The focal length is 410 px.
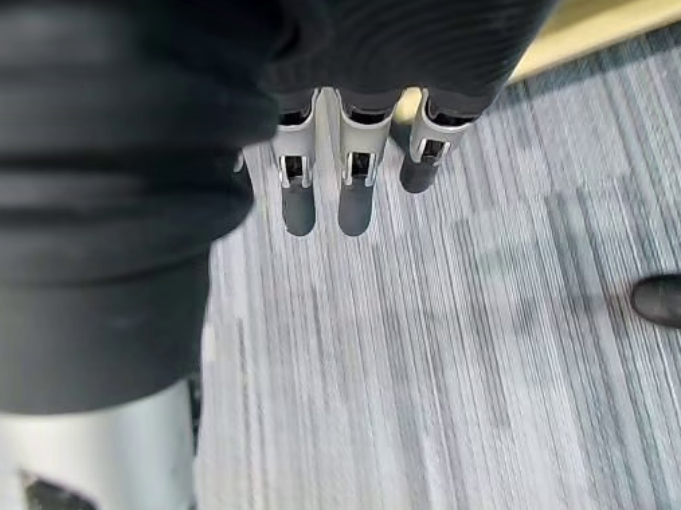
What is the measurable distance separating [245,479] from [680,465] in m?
0.603

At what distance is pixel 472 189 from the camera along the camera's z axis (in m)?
0.575

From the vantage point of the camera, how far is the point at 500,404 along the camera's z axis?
532 millimetres

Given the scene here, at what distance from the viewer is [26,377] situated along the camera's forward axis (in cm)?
4.3

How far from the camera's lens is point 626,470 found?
47.0cm

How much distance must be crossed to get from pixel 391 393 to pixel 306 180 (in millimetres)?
514

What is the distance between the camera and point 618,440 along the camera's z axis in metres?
0.477

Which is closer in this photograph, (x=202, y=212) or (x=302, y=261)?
(x=202, y=212)

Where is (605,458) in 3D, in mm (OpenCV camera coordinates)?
(305, 235, 479)

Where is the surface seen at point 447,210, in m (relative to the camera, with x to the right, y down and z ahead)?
(0.154, -0.066, 0.587)

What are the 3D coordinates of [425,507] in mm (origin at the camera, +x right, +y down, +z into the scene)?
(114, 342, 558)

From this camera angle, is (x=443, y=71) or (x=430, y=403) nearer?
(x=443, y=71)

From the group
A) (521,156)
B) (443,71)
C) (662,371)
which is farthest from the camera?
(521,156)

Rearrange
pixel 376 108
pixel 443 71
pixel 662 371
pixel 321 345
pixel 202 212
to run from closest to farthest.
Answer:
pixel 202 212 < pixel 443 71 < pixel 376 108 < pixel 662 371 < pixel 321 345

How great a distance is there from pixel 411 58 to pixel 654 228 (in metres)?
0.541

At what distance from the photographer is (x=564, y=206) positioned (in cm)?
52.3

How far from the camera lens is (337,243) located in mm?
660

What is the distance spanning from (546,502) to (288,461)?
0.369 m

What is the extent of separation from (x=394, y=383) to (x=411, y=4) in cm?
58.3

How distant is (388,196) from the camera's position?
2.068 ft

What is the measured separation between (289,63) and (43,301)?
4.7 cm

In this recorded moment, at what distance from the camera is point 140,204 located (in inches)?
1.71

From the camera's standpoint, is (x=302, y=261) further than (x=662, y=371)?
Yes
